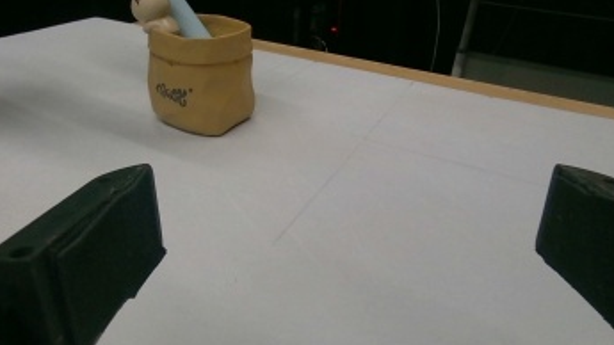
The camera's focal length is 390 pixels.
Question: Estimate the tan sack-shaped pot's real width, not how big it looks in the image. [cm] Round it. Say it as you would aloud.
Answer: Eight centimetres

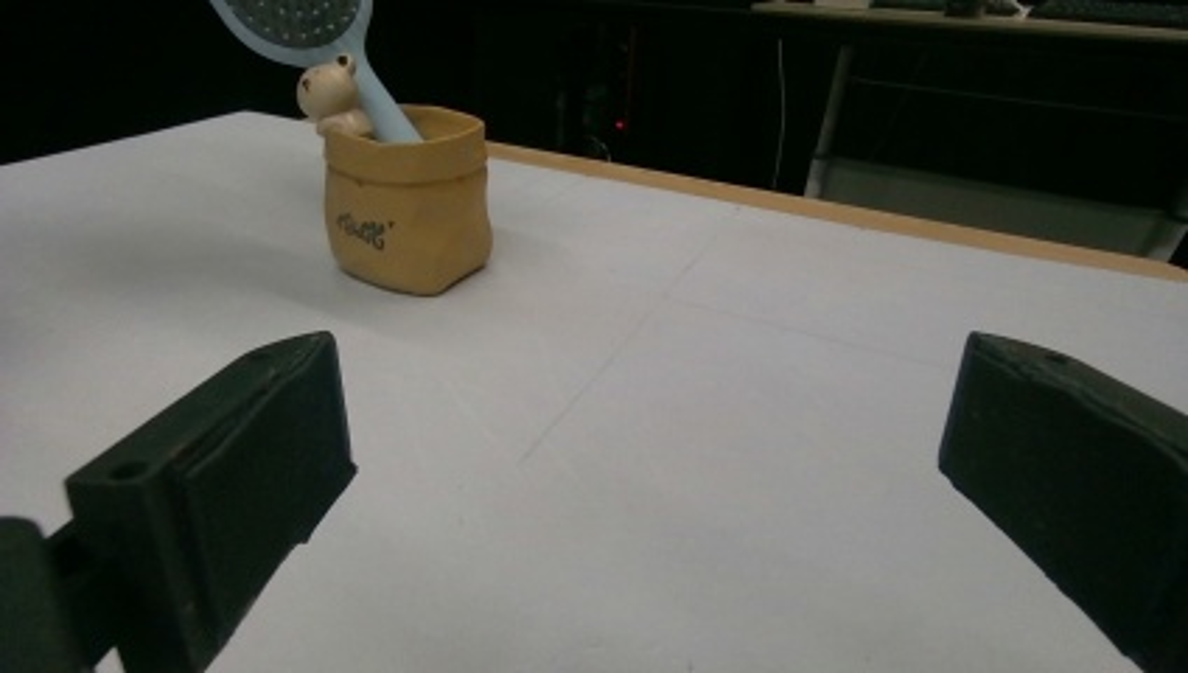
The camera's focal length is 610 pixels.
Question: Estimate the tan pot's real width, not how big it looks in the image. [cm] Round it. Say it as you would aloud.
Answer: Eight centimetres

